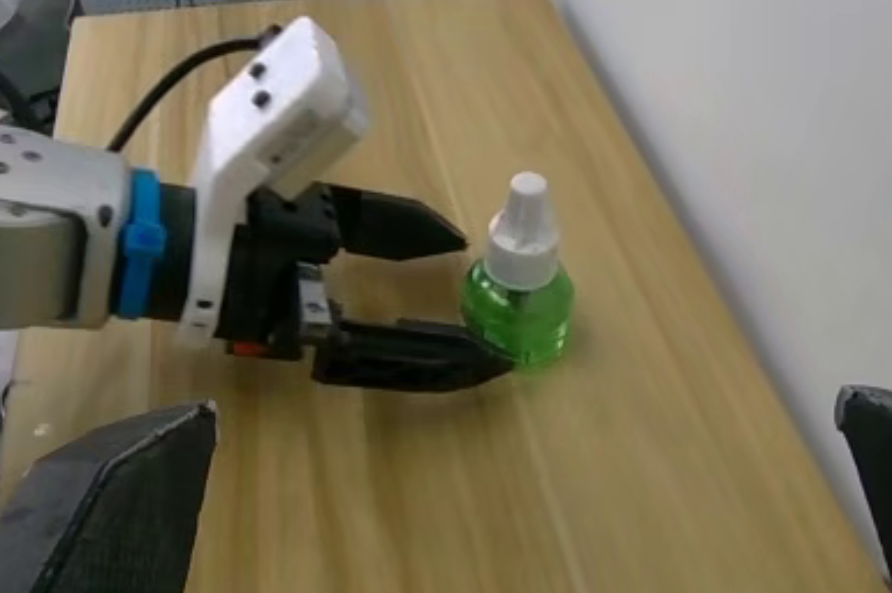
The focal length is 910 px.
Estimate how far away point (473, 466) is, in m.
0.34
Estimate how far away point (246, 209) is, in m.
0.31
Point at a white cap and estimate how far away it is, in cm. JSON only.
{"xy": [520, 260], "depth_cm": 35.4}
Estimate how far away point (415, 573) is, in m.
0.31
